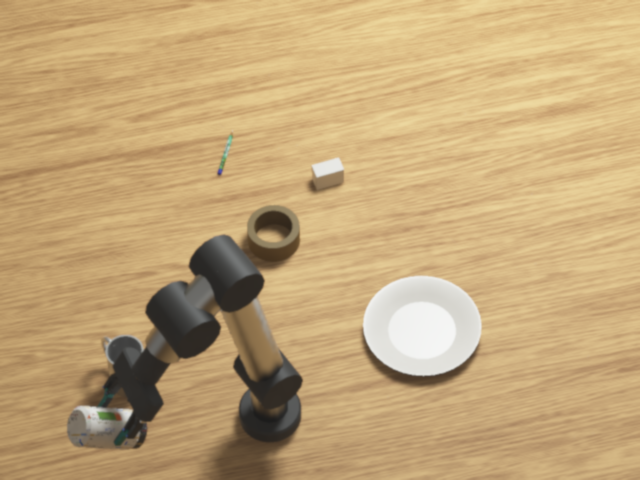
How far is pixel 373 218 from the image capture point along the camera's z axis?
4444 millimetres

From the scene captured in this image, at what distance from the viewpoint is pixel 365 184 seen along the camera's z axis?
4492 mm

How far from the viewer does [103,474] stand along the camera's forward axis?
13.519 ft

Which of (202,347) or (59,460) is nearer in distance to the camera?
(202,347)

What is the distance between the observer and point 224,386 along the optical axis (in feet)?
13.86

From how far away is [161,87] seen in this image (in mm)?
4642

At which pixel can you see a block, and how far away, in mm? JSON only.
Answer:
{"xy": [327, 173], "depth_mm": 4454}

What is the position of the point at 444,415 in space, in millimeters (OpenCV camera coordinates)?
(234, 330, 4183)

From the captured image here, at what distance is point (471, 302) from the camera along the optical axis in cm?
430.0

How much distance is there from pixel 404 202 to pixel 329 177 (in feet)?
0.52

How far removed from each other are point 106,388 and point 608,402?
0.97 m

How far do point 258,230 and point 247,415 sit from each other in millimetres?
444

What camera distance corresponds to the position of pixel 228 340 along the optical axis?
4.28m

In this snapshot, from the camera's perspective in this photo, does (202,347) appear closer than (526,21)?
Yes

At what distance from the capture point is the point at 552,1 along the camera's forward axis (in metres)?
4.76

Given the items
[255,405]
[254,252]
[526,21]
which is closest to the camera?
[255,405]

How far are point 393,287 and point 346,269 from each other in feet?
0.36

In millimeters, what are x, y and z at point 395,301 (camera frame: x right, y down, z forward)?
(146, 119, 4319)
